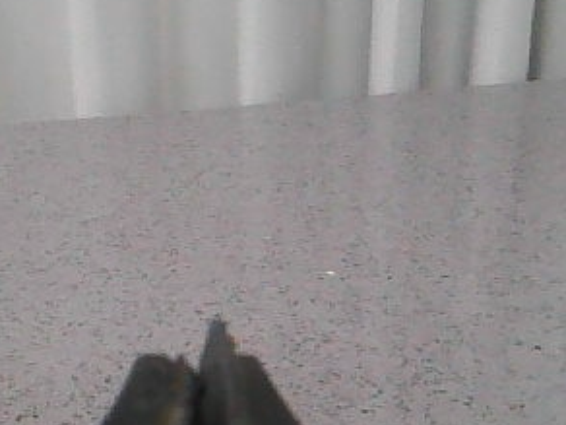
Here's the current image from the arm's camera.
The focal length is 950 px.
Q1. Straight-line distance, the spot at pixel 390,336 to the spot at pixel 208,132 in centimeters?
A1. 29.9 cm

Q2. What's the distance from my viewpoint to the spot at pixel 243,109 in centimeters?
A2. 76.5 cm

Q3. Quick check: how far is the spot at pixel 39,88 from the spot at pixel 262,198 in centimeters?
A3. 24.3 cm

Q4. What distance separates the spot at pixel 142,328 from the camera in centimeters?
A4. 47.5 cm

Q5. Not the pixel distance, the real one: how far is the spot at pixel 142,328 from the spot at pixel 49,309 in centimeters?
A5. 5.5 cm

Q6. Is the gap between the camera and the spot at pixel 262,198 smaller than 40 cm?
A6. no

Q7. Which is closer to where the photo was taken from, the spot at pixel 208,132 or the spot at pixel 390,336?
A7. the spot at pixel 390,336

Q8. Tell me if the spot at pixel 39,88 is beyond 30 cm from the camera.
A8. yes

